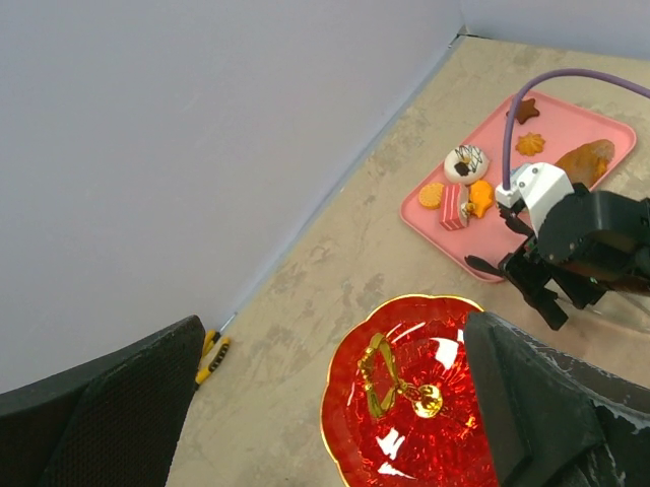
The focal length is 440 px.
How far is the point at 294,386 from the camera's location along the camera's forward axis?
647 mm

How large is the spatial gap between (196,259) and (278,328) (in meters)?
0.173

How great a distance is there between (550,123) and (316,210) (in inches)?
16.69

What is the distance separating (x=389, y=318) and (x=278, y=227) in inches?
18.56

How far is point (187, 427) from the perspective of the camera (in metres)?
0.704

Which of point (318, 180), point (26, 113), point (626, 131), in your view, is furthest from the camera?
point (318, 180)

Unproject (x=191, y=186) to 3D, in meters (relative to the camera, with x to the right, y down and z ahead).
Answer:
(-0.197, -0.085, 0.671)

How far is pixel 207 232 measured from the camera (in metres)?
0.715

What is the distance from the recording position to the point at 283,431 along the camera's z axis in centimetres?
61.9

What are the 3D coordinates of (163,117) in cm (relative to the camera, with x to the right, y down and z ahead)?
(-21.7, -17.1, 61.1)

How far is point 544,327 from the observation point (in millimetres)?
516

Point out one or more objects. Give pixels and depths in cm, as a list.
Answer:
- top tier (404,407): 31.9 cm

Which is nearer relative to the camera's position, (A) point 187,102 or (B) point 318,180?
(A) point 187,102

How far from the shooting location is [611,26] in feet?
2.178

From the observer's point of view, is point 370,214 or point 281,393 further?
point 370,214

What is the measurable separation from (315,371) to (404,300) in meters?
0.334

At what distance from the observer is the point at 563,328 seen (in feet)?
1.652

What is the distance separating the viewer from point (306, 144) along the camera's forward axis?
0.764 metres
